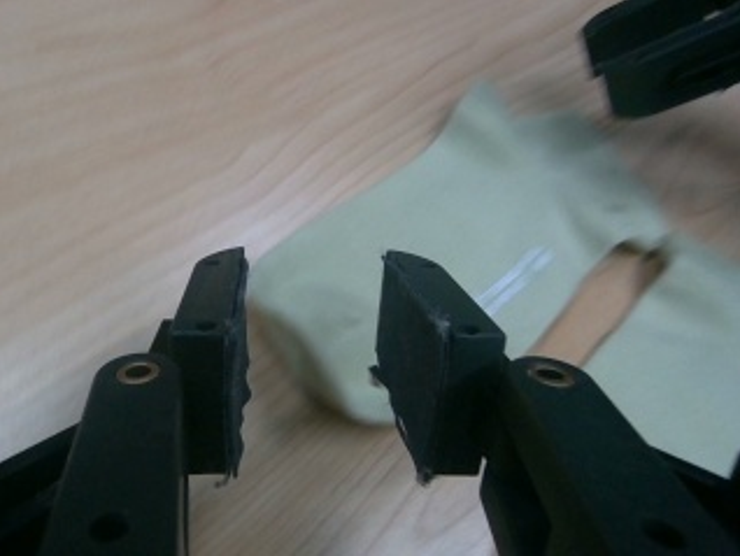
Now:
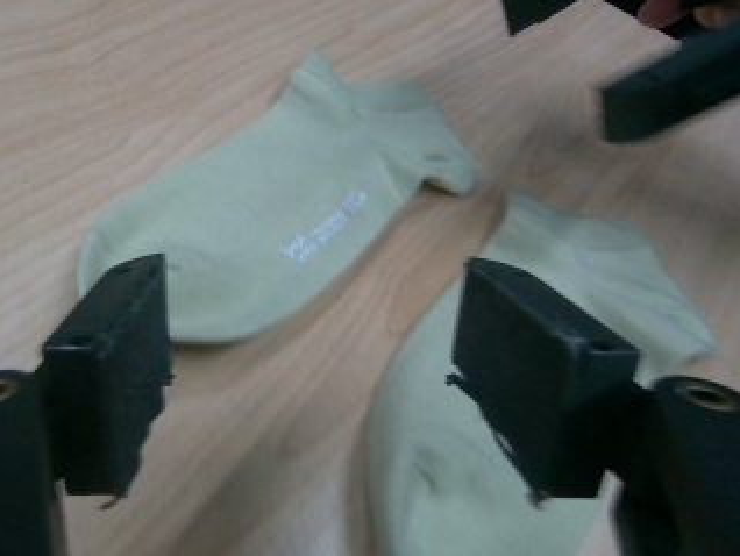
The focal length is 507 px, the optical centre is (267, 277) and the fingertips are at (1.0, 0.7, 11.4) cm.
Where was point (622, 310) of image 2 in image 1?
out of view
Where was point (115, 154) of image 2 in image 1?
[229, 171]
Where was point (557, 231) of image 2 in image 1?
[736, 284]
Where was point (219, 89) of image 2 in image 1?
[339, 103]
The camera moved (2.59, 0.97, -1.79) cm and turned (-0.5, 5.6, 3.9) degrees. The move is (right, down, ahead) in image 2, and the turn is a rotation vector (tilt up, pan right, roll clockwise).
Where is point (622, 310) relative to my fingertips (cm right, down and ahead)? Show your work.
Match in image 1: out of view, so can't triangulate
Estimated depth ≈ 19.5 cm
Right of the camera = (x - centre x) * depth / focal length = (622 - 267) * 19.5 / 507 = 13.7 cm
Down from the camera = (y - centre y) * depth / focal length = (310 - 277) * 19.5 / 507 = 1.3 cm
Offset = (right, down, depth) - fingertips = (13.7, 1.3, 19.5) - (1.0, 0.7, 11.4) = (12.7, 0.6, 8.1) cm
Between the fingers? no
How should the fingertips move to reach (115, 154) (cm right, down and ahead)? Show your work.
Match in image 1: (229, 171)
Lens distortion: small
Without the rotation = (229, 171) rotated by (0.5, -5.6, -3.9) degrees = (171, 170)
Parallax in x = 171 - 115 = 56 px
Pixels from centre = 171 - 267 = -96 px
Depth = (focal length * move right - pixels from centre * move ahead) / parallax = (507 * 2.59 - (-96) * (-1.79)) / 56 = (1313.13 - 171.84) / 56 = 1141.29 / 56 = 20.4 cm
Right of the camera = (x - centre x) * depth / focal length = (115 - 267) * 20.4 / 507 = -6.1 cm
Down from the camera = (y - centre y) * depth / focal length = (154 - 277) * 20.4 / 507 = -4.9 cm
Offset = (right, down, depth) - fingertips = (-6.1, -4.9, 20.4) - (1.0, 0.7, 11.4) = (-7.1, -5.6, 9.0) cm
Between the fingers? no
